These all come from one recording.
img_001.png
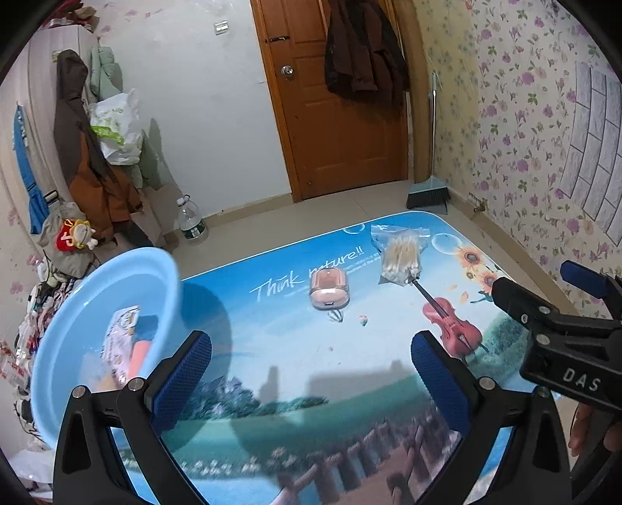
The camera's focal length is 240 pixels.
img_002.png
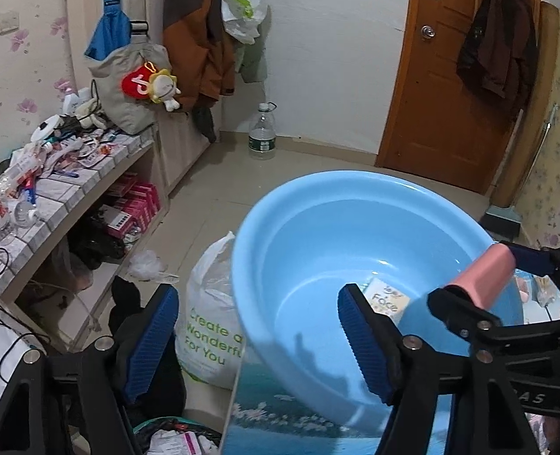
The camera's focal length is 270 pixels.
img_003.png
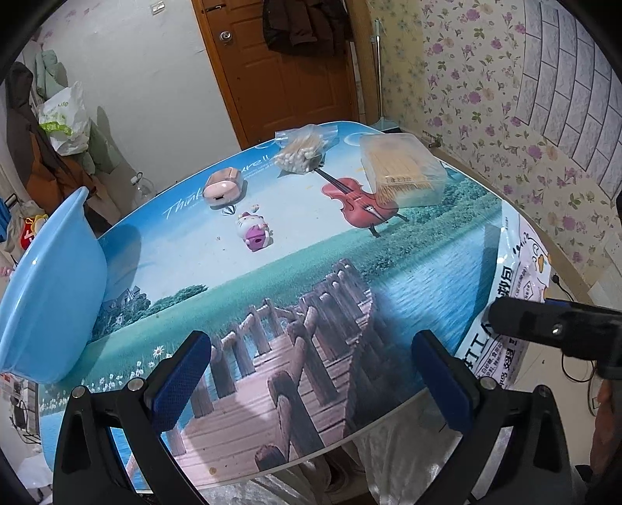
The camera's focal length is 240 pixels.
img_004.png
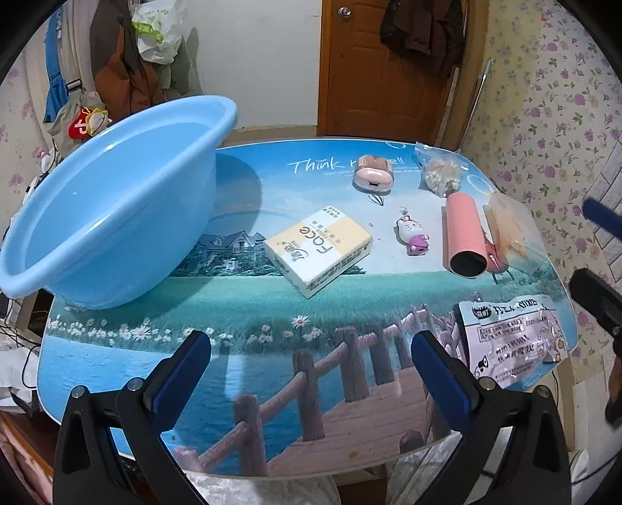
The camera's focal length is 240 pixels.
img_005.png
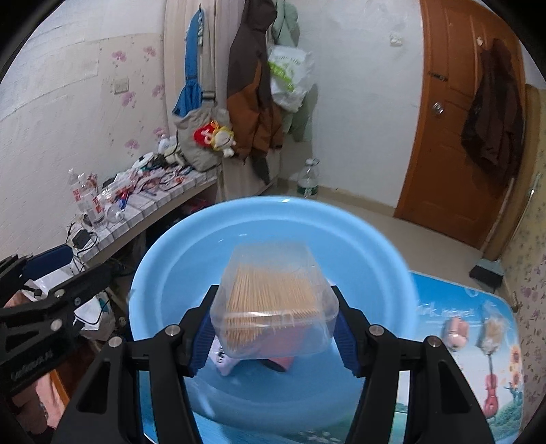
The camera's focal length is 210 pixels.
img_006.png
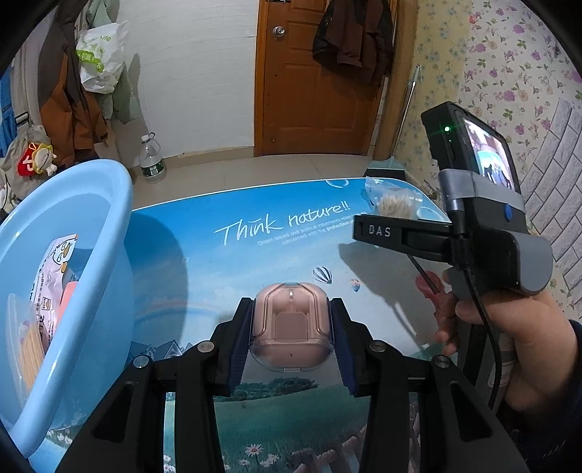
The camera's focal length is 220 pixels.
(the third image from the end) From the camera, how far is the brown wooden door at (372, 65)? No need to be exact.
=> Roughly 106 centimetres
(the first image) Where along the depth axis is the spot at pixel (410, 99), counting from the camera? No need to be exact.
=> Roughly 127 centimetres
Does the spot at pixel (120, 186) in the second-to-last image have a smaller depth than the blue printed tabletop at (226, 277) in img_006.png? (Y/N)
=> N
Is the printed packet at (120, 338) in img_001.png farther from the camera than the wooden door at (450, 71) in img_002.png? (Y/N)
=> N
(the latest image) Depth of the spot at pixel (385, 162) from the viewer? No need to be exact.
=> Roughly 130 centimetres
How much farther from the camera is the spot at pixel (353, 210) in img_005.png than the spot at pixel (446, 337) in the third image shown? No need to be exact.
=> 139 centimetres
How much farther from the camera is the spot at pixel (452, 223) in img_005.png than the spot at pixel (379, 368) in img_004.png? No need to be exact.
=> 106 centimetres
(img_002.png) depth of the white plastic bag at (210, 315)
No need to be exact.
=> Roughly 58 centimetres
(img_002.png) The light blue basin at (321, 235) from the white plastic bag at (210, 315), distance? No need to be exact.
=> Roughly 40 centimetres
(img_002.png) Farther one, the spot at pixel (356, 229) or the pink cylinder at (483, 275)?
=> The spot at pixel (356, 229)
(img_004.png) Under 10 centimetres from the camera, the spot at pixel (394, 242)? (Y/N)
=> N
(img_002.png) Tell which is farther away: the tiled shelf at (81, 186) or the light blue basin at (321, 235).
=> The tiled shelf
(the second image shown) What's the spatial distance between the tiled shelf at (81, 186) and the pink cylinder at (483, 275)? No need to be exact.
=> Roughly 81 centimetres
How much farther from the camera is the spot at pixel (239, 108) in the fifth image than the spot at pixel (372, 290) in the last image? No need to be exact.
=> 65 centimetres
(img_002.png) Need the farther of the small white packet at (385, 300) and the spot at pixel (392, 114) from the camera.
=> The spot at pixel (392, 114)
